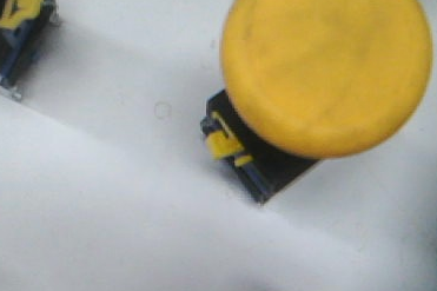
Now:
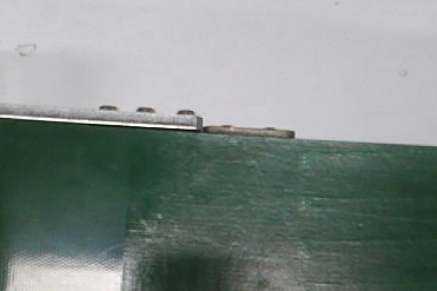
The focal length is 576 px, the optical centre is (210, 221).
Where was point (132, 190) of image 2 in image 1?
out of view
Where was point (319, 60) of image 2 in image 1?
out of view
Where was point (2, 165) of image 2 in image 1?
out of view
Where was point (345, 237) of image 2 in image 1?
out of view
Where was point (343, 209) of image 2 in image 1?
out of view
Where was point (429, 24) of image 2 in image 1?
out of view
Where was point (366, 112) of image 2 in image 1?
out of view
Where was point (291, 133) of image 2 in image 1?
out of view
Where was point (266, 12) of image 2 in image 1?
out of view
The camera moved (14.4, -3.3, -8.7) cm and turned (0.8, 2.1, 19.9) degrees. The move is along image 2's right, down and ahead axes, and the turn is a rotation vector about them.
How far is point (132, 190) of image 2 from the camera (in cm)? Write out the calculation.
In image 1: out of view, so can't triangulate
Depth by eye ~ 20.2 cm
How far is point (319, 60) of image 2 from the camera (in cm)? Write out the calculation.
In image 1: out of view, so can't triangulate
Depth by eye ~ 28.0 cm
